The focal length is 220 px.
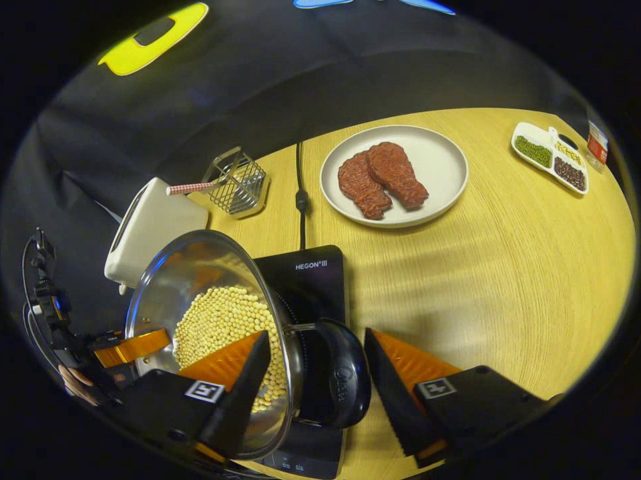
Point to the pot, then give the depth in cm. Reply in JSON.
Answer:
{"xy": [187, 266], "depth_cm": 20.4}

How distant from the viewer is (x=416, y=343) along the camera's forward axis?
0.562 feet

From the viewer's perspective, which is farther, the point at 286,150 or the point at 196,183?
the point at 196,183

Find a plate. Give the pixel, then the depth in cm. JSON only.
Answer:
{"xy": [441, 153], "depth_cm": 25.7}

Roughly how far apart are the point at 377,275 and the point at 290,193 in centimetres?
21.8

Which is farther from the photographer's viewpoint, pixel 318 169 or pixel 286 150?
pixel 286 150

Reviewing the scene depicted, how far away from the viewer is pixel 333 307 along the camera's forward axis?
0.566ft

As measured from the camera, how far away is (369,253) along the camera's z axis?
0.24 metres

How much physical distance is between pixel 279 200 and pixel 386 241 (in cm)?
20.1

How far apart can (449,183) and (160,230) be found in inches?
17.49

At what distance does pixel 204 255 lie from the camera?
0.634ft

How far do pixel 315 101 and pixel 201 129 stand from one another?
269mm

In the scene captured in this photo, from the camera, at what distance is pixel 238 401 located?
6.5cm

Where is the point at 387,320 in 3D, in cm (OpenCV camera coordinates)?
(6.9, 9.2, 19.6)

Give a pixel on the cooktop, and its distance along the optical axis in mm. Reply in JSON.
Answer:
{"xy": [308, 279], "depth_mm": 194}

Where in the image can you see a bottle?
(598,143)

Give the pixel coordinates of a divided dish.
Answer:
(547, 157)

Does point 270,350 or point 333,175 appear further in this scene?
point 333,175

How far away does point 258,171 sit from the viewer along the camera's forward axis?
380 millimetres

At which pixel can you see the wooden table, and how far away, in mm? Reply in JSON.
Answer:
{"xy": [487, 266], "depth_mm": 175}

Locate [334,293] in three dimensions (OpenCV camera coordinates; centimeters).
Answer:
(1.2, 5.2, 17.9)

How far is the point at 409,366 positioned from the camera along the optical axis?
3.42 inches

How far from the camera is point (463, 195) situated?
0.23m
